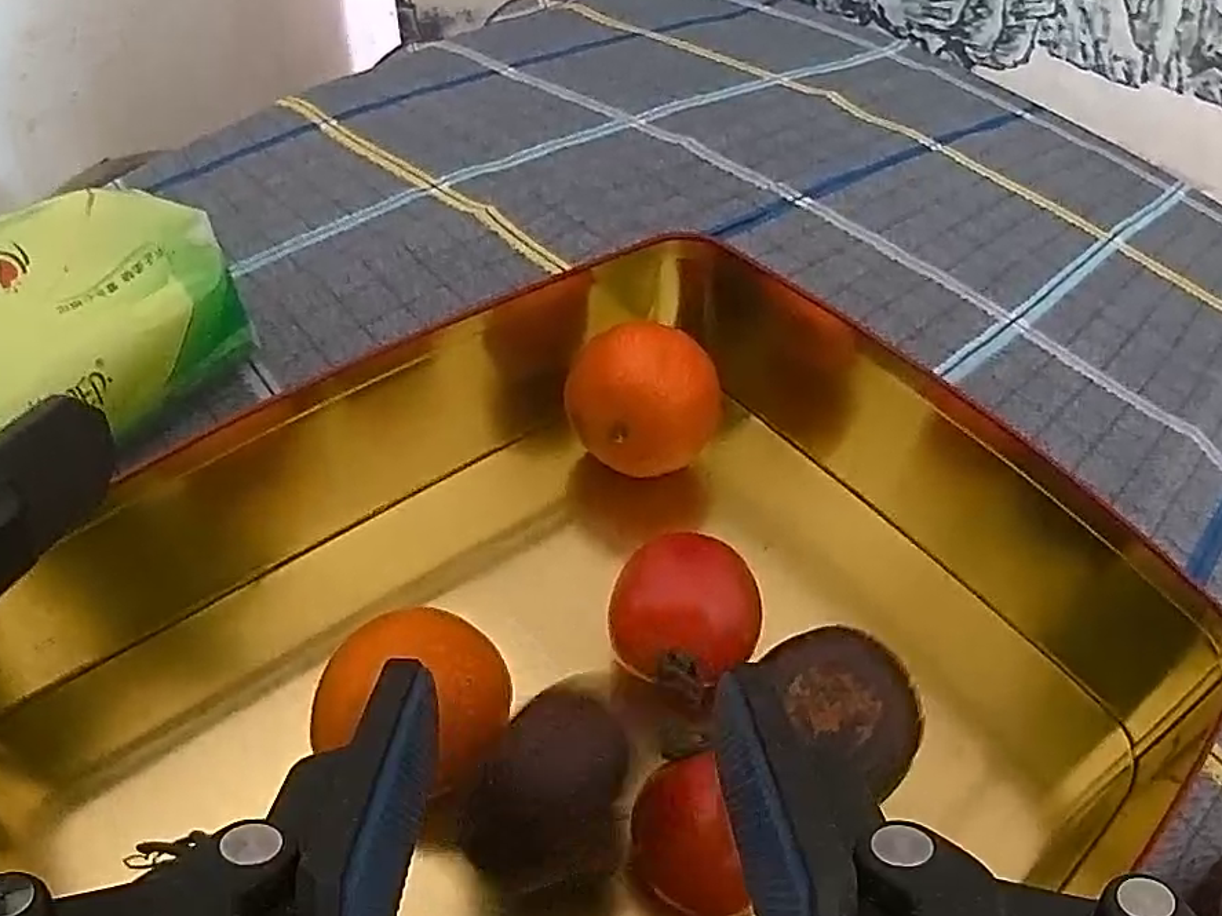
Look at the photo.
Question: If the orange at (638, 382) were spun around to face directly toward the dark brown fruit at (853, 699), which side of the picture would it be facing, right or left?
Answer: right

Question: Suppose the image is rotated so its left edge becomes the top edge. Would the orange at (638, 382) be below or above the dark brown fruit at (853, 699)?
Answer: above

